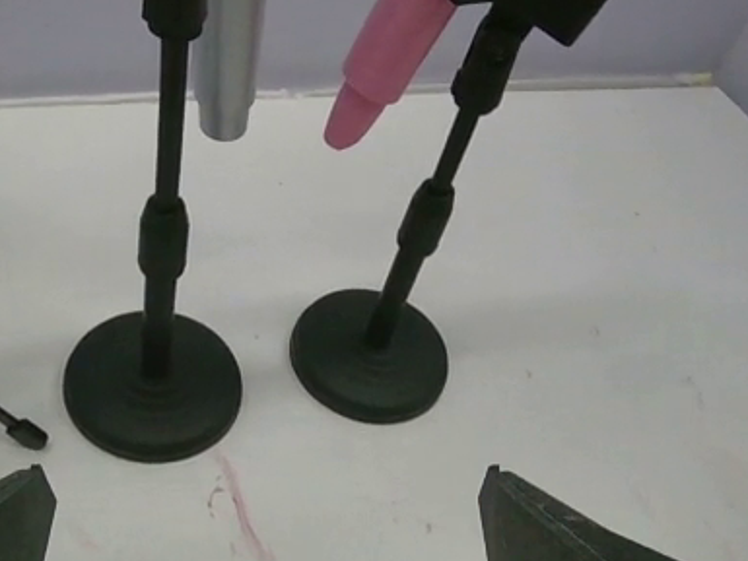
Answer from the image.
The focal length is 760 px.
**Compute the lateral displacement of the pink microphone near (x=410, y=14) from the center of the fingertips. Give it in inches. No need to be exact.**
2 in right

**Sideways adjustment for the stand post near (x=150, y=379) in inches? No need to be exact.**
3 in left

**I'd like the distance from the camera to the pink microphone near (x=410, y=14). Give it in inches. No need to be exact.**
approx. 13 in

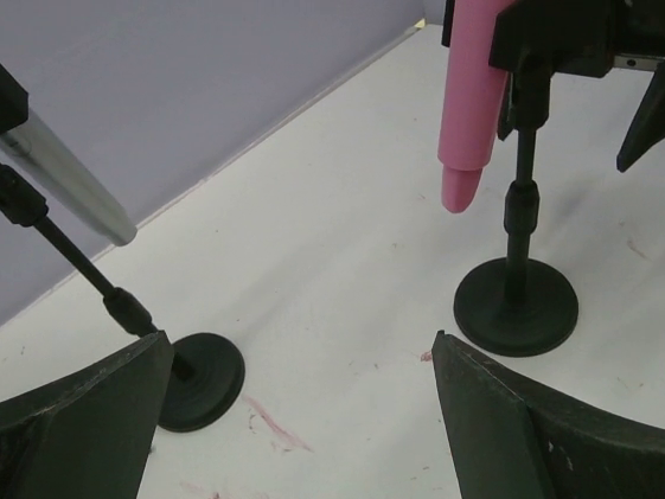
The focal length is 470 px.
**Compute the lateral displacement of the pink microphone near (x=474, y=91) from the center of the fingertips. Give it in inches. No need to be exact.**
3 in right

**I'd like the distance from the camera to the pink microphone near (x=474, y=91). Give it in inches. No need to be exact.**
approx. 10 in

